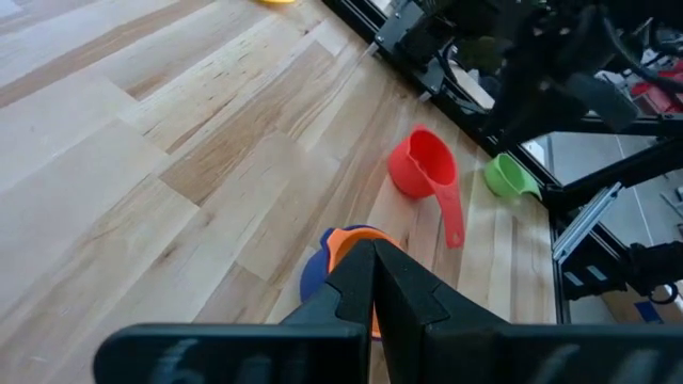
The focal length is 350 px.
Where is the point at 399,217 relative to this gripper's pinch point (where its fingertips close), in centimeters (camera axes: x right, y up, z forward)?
(5.2, -0.6, 27.8)

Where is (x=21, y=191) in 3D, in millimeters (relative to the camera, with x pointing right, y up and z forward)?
(-195, 2, 207)

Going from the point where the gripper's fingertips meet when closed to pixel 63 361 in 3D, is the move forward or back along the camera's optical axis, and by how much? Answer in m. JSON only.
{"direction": "forward", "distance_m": 0.075}

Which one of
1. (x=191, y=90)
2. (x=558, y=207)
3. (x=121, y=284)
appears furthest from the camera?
(x=558, y=207)

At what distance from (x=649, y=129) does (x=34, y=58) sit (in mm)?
677

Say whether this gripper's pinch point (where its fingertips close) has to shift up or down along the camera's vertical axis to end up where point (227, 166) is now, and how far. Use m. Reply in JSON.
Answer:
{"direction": "up", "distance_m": 0.043}

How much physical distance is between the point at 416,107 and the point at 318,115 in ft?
0.64

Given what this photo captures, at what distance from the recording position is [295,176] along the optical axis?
33.0 centimetres

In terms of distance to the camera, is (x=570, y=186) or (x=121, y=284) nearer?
(x=121, y=284)

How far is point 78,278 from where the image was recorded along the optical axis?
0.20 m

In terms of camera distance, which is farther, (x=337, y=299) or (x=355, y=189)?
(x=355, y=189)

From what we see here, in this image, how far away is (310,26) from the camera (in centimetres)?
45.6

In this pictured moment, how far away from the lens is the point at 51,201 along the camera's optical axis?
21.4 cm

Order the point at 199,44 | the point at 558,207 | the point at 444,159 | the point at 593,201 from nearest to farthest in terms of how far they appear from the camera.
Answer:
the point at 199,44 → the point at 444,159 → the point at 593,201 → the point at 558,207

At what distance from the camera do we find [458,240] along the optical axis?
1.371ft

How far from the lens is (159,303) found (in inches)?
8.73

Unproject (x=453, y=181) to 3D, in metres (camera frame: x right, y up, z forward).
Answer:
(0.128, 0.015, 0.405)

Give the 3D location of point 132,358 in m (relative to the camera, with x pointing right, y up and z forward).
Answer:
(-0.022, -0.017, 0.035)

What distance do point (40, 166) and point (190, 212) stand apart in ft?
0.31

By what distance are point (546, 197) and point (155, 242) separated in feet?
2.00

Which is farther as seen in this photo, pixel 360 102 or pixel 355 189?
pixel 360 102

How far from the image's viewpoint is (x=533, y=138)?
355mm

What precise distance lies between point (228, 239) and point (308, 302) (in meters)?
0.22

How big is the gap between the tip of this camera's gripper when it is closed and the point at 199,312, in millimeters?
174

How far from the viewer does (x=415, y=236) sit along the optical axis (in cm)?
38.8

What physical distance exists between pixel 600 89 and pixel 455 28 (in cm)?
26.1

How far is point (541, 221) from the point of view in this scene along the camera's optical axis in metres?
0.58
